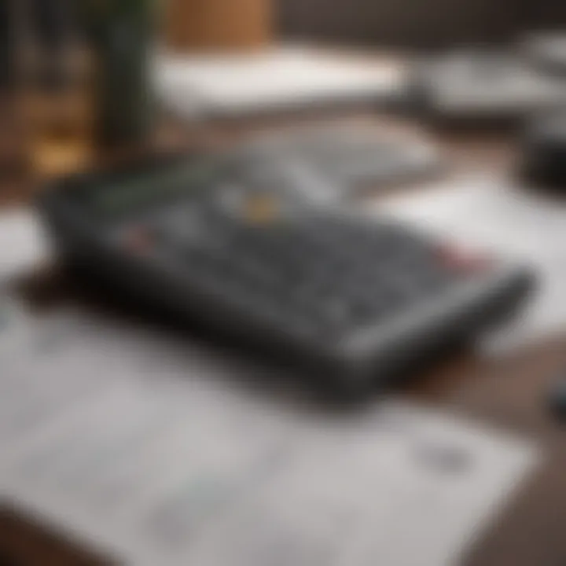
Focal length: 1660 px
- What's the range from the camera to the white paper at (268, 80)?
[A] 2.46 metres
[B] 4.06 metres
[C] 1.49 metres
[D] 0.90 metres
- [C] 1.49 metres
